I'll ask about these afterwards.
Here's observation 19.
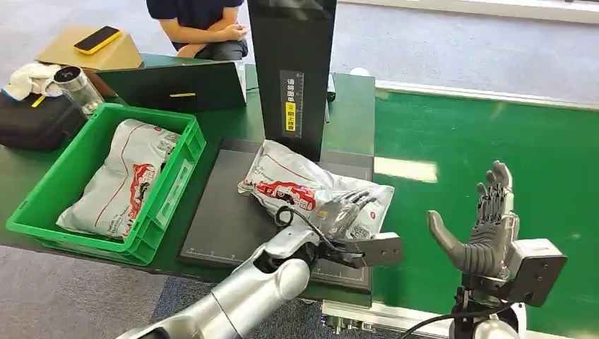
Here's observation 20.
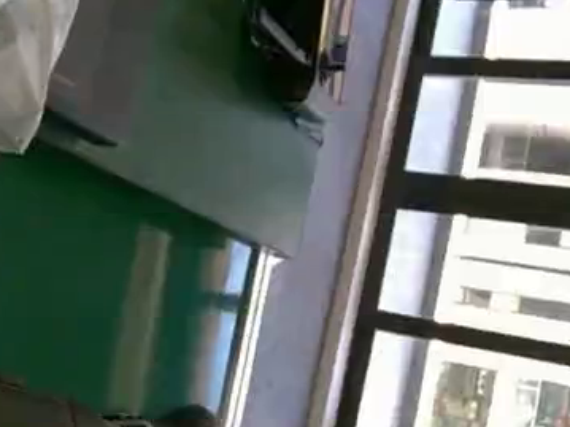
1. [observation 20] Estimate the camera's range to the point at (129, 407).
57.1 cm or so.
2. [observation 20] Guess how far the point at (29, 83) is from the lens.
It's roughly 37.9 cm from the lens.
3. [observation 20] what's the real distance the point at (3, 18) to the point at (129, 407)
Roughly 33.7 cm.
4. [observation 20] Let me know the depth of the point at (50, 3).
It's about 38.3 cm away.
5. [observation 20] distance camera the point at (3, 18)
Estimated at 36.0 cm.
